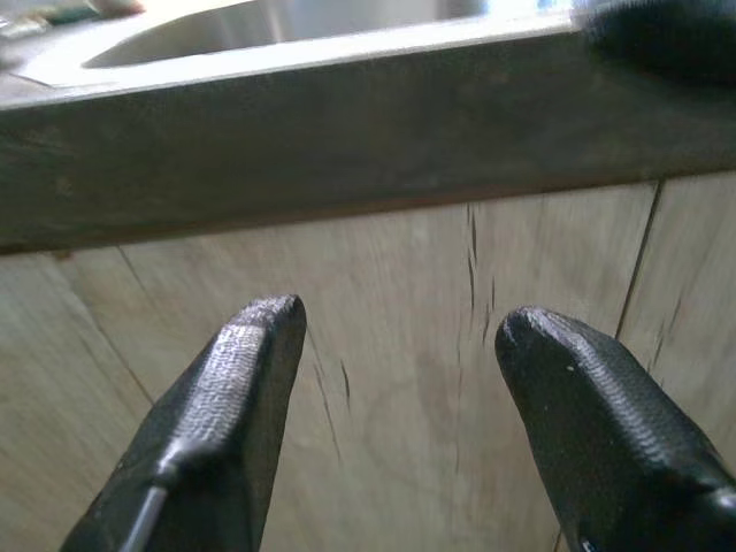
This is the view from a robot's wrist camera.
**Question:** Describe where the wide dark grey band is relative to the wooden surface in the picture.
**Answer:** The dark grey band is directly above the wooden surface, running along its upper edge.

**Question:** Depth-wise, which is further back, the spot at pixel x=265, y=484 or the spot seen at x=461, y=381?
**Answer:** spot seen at x=461, y=381

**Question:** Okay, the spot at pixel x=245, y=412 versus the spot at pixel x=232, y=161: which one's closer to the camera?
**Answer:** spot at pixel x=245, y=412

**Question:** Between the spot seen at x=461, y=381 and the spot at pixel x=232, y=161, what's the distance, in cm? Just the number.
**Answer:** 24.4

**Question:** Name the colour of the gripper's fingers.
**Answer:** Black

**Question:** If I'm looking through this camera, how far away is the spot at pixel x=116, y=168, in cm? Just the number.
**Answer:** 24.8

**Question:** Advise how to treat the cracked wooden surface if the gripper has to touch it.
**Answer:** Touch it lightly and avoid scraping along the cracks, so the wood doesn't splinter.

